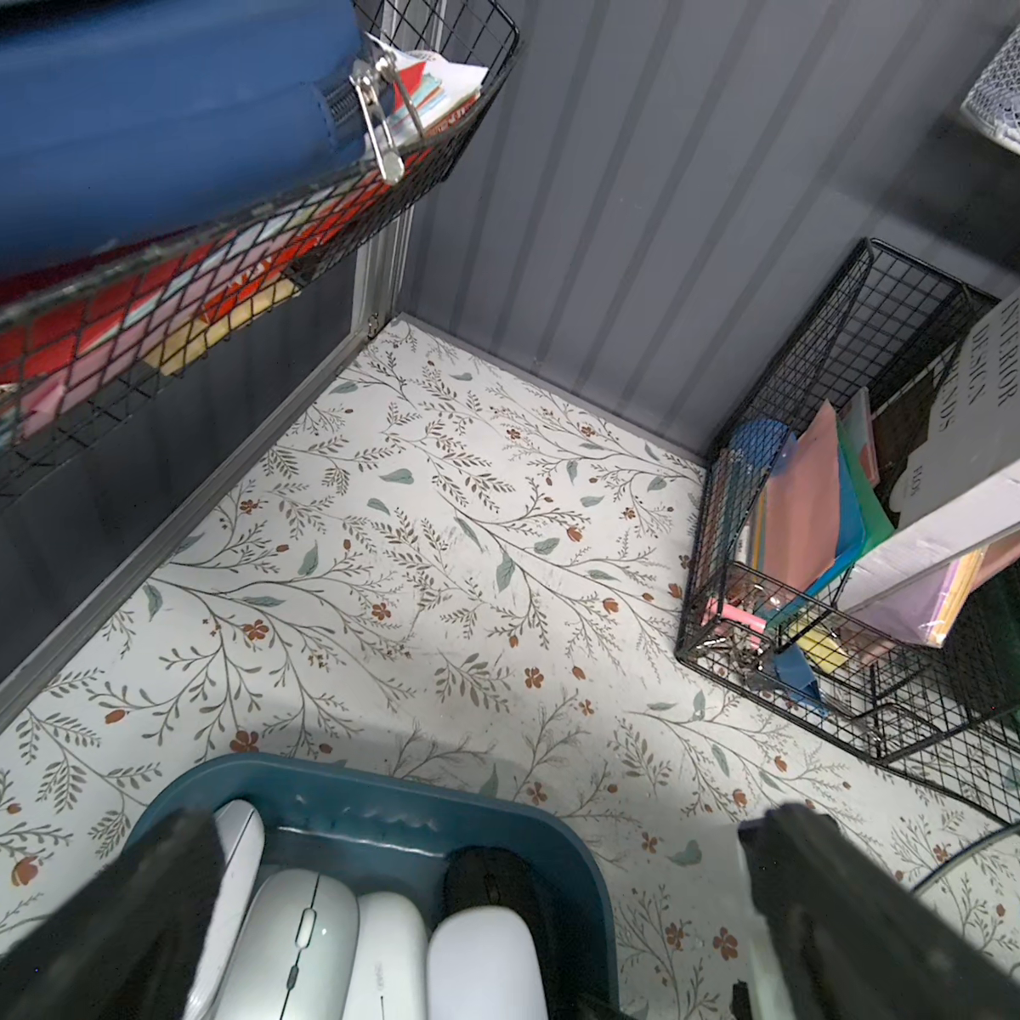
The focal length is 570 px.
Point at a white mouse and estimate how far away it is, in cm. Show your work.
Pixel: (388, 968)
Edge pixels: (354, 955), (426, 957)
Size in pixels = sqrt((426 - 354)**2 + (957 - 955)**2) = 72 px
Actual size ~ 3.7 cm
Depth = focal length * actual size / size in pixels = 570 * 3.7 / 72 = 29.3 cm
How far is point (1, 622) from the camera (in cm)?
36.7
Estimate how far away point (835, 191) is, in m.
0.504
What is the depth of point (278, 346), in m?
0.563
